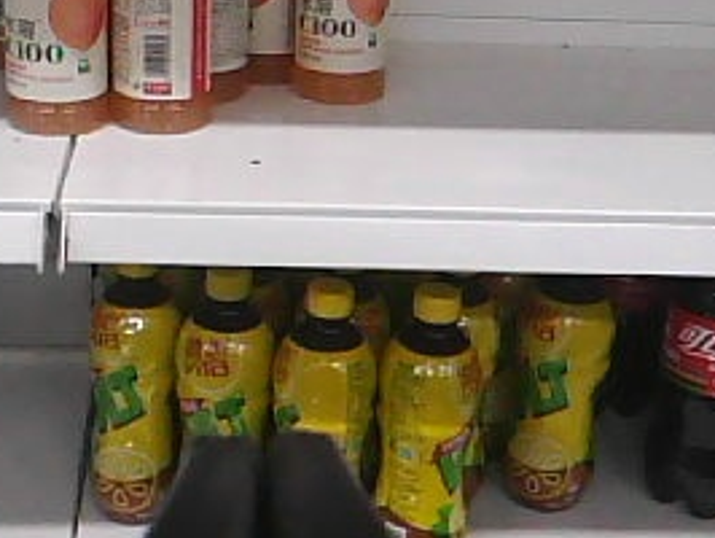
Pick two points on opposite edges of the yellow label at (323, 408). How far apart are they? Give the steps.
Actual span ≈ 6.3 cm
Edges: (274, 406), (371, 410)
Span in the image = √((371 - 274)² + (410 - 406)²) = 97 px
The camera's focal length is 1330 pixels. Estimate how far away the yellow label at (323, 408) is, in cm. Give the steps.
Depth = focal length × actual span / span in the image = 1330 × 6.3 / 97 = 86.4 cm
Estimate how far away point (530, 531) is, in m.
0.956
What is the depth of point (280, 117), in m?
0.870
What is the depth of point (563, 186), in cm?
77.8
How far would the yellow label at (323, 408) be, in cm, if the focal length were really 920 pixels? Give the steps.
Depth = focal length × actual span / span in the image = 920 × 6.3 / 97 = 59.8 cm
